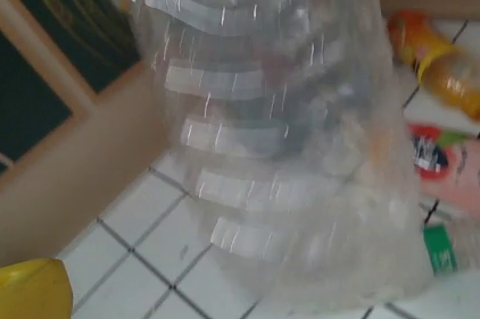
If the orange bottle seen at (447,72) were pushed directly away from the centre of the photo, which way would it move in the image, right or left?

Right

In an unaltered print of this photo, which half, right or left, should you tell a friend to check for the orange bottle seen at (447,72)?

Right

